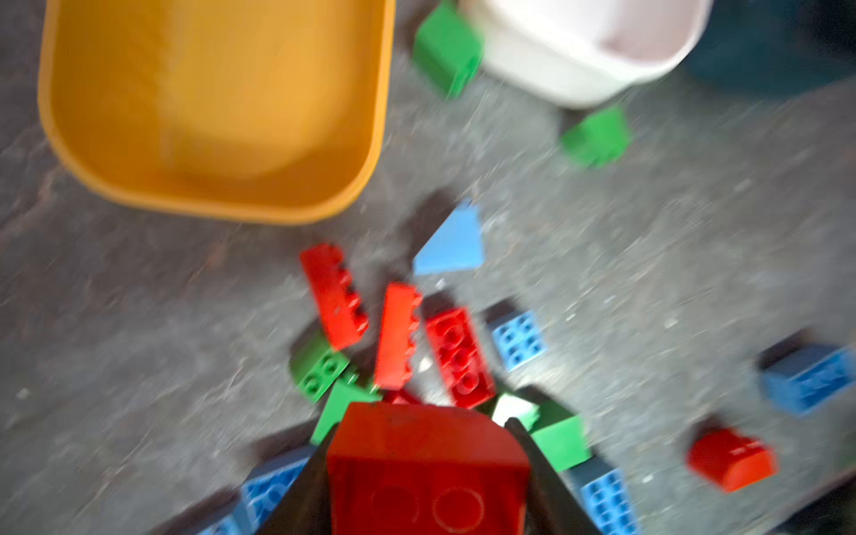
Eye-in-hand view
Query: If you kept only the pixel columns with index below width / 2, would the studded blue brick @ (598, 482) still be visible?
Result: no
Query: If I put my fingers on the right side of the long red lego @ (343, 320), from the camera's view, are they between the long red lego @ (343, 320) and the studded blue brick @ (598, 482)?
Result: yes
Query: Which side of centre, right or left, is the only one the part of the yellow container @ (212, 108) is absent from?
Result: right
